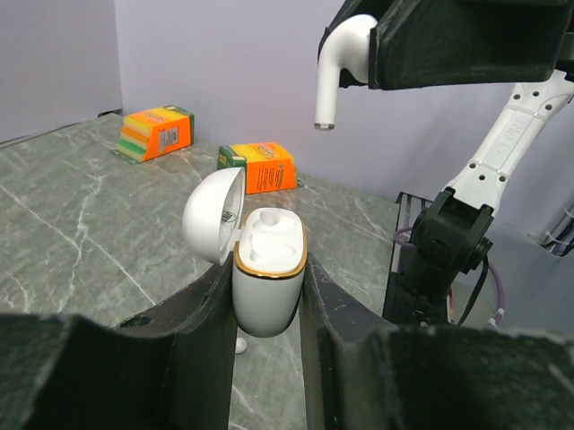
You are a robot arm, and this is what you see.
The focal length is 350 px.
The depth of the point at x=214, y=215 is 9.8 centimetres.
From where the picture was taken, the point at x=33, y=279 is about 40.9 centimetres away.
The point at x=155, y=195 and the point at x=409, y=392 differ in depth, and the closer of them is the point at x=409, y=392.
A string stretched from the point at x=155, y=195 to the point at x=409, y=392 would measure 60.8 centimetres.
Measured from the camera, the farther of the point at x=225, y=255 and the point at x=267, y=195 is the point at x=267, y=195.
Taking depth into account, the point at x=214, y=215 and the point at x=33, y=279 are 42.4 centimetres apart.
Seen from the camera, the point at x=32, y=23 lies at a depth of 63.2 centimetres.
